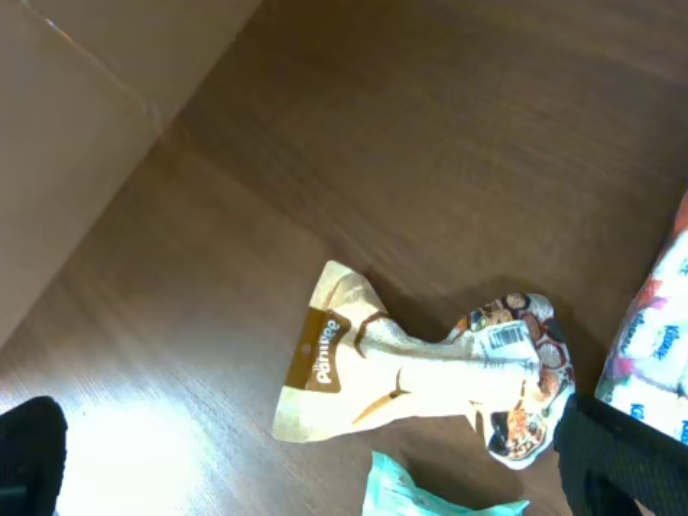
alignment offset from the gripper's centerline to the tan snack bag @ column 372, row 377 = Right by 3.4 cm, down by 16.9 cm
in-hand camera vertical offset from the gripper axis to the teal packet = Down by 22.7 cm
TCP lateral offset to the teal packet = Right by 4.4 cm
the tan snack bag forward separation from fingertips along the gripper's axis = 21.2 cm
